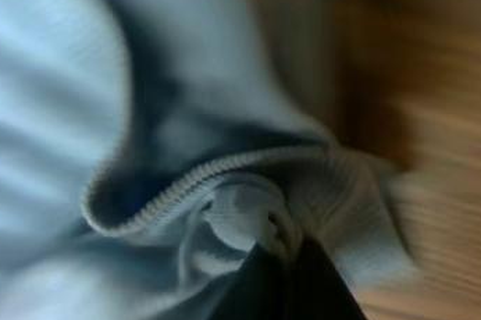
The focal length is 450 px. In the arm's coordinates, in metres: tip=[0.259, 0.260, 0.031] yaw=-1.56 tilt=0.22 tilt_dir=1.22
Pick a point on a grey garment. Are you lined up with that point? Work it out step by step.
Grey garment: at (60, 71)
Spot straight below the gripper: (305, 199)
Offset right in the picture ≈ -0.066 m
Offset up in the picture ≈ 0.031 m
Picture right, in the arm's axes = (cos(yaw), sin(yaw)) = (cos(-1.56), sin(-1.56)) = (0.011, -1.000)
Picture up, in the arm's axes = (-sin(yaw), cos(yaw)) = (1.000, 0.011)
Move = offset right * picture right + offset up * picture up = -0.066 * (0.011, -1.000) + 0.031 * (1.000, 0.011) = (0.030, 0.066) m
Goal = tip + move = (0.259, 0.260) + (0.030, 0.066) = (0.289, 0.326) m
Distance to move = sqrt(0.030^2 + 0.066^2) = 0.072 m
Lined up (within 0.02 m)? 0.072 >= 0.02, so no
